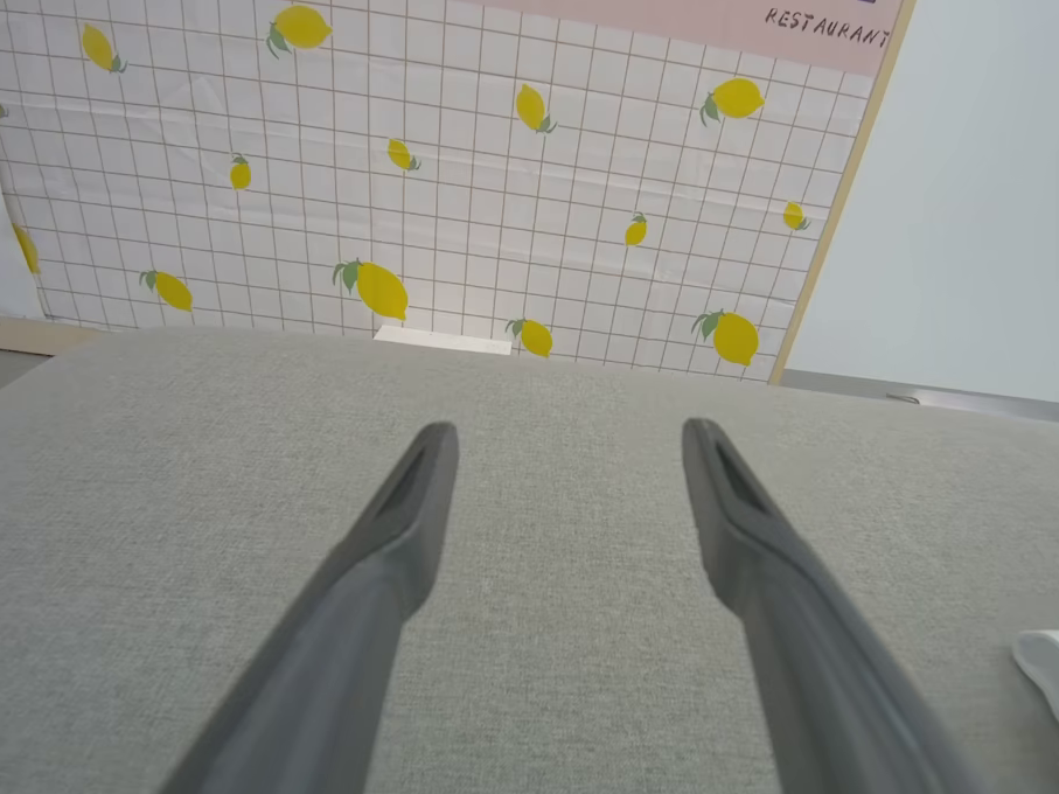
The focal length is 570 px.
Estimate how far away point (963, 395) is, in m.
1.18
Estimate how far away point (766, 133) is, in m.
0.79
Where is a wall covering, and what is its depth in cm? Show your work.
Pixel: (506, 172)
Edges: (6, 189), (836, 189)
Span in pixels = 836 - 6 = 830 px
True span: about 124.6 cm
Distance from the camera = focal length * true span / span in pixels = 570 * 124.6 / 830 = 85.6 cm
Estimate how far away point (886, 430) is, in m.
0.40
